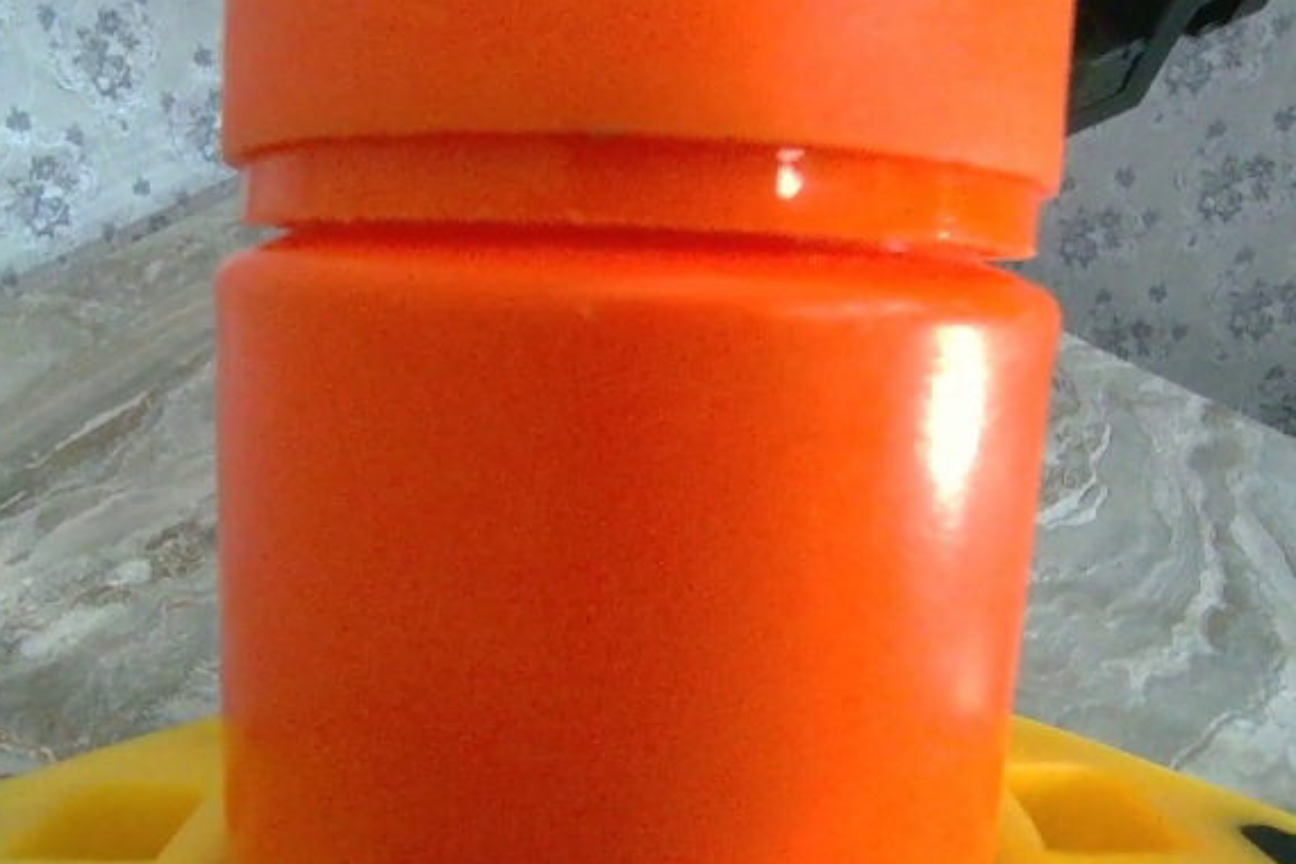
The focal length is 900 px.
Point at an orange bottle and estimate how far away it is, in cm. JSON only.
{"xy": [637, 369], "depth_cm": 4.4}
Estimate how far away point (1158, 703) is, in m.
0.395
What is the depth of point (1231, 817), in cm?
6.3
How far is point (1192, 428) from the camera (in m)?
0.535
